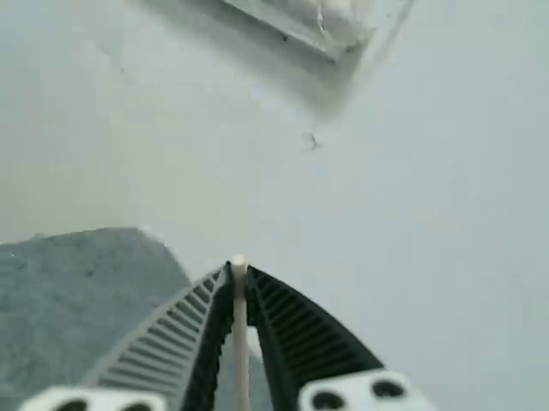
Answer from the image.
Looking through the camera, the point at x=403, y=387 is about 73 mm away.
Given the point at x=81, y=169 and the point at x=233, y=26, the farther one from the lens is the point at x=81, y=169.
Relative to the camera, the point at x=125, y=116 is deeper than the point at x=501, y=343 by 139 mm.
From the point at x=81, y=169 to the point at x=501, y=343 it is 380 mm.
